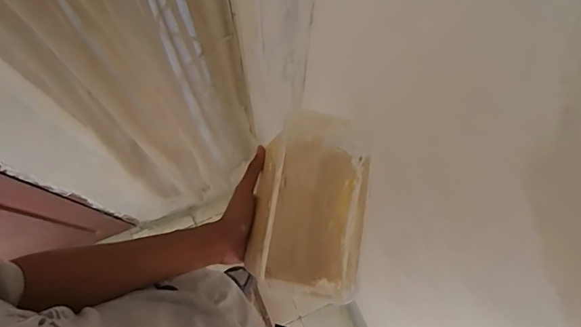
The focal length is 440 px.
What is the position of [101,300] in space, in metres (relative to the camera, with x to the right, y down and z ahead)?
(-0.213, 0.154, 0.491)

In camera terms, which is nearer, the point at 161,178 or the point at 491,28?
the point at 491,28

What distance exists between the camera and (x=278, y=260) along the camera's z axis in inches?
21.54

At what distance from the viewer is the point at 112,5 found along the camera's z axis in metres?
0.667

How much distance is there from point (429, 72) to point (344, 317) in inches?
61.65

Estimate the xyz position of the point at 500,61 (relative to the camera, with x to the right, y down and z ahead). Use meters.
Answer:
(0.251, -0.122, 0.522)

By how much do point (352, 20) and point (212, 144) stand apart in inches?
22.46

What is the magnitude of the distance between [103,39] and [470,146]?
1.981ft

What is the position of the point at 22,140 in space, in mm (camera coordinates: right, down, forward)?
(-572, -48, 929)

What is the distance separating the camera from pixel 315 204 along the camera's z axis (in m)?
0.575

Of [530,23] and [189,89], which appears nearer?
[530,23]

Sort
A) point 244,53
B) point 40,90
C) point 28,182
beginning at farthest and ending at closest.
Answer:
point 28,182
point 244,53
point 40,90

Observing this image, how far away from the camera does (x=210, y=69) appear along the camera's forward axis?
101.1cm

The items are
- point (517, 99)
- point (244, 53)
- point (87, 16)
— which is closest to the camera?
point (517, 99)

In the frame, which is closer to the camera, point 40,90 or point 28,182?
point 40,90

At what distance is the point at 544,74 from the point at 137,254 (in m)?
0.517

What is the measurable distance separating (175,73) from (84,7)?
29.9 centimetres

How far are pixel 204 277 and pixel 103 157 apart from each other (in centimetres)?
68.0

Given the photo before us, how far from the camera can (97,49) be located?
752mm

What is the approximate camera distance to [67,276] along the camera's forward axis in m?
0.479

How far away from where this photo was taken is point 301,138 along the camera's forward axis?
0.542m

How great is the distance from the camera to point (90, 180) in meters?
1.265

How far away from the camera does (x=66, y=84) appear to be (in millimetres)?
811
